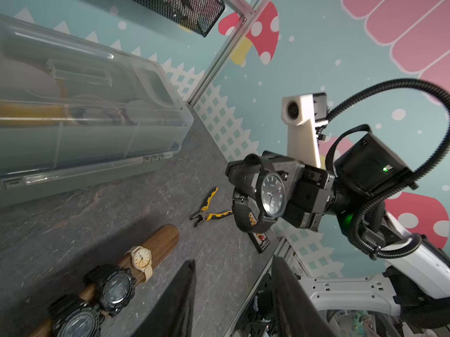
How far should I advance the hand so its fingertips are level with the beige watch located at x=141, y=254 (inches)?
=> 6.5 in
You're trying to reach the beige watch located at x=141, y=254. Move left or right?
=> Left
On the wrist camera, does the arm need to shift up or down to be pointed dead at the black watch located at x=113, y=280?
=> Down
